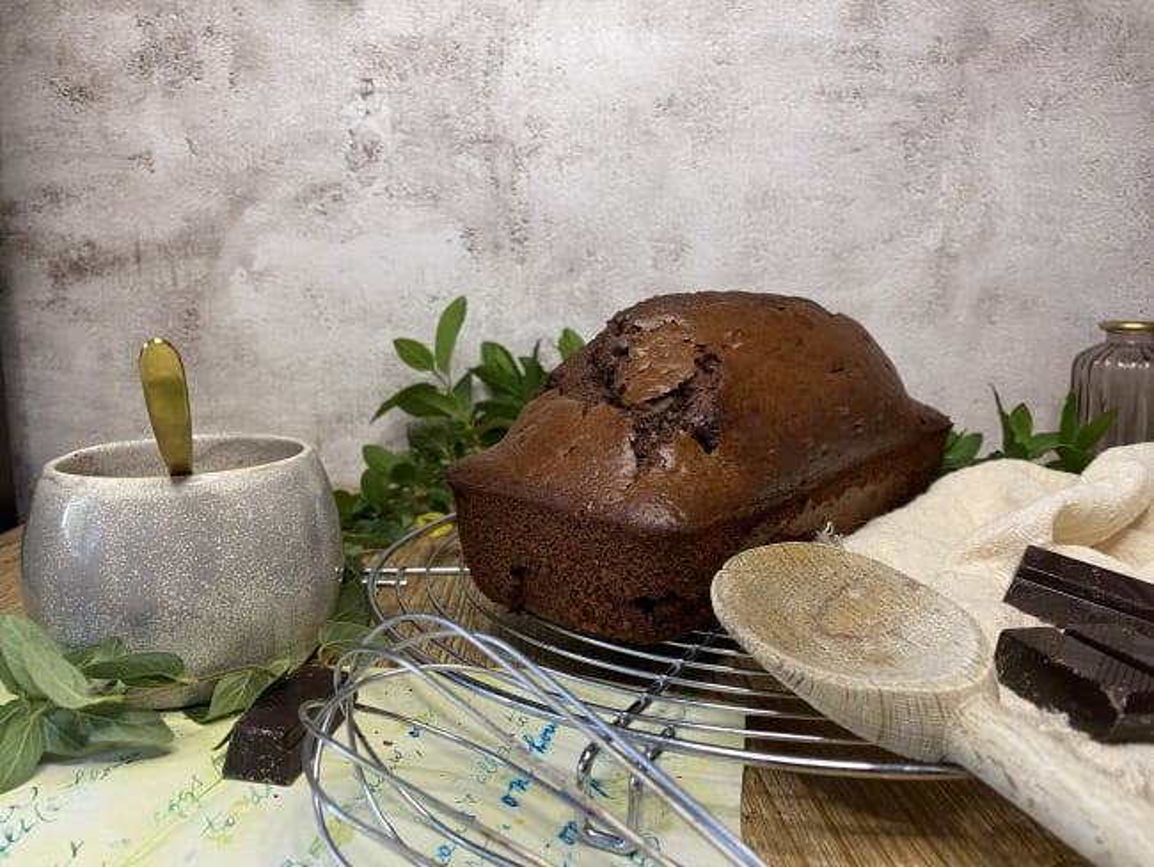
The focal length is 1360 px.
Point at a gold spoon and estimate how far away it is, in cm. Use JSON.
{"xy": [167, 404], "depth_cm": 44.7}
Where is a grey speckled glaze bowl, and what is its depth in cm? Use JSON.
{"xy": [185, 553], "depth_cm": 43.6}
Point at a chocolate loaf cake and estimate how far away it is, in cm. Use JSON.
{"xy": [687, 459], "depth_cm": 47.1}
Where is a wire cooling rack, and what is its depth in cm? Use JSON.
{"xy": [629, 676], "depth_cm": 48.2}
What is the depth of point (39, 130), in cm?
70.3
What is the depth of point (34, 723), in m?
0.413
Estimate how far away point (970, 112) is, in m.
0.674
